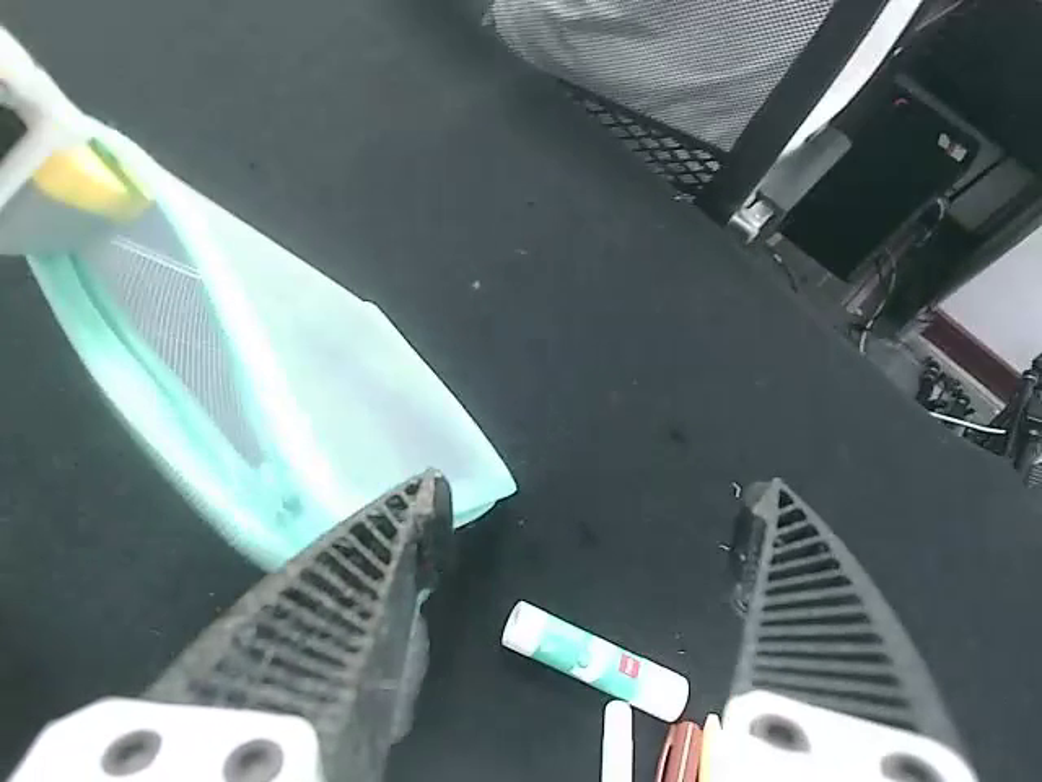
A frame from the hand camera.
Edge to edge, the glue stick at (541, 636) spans 2 cm.
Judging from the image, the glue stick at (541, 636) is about 8 cm long.
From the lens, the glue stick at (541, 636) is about 31 cm away.
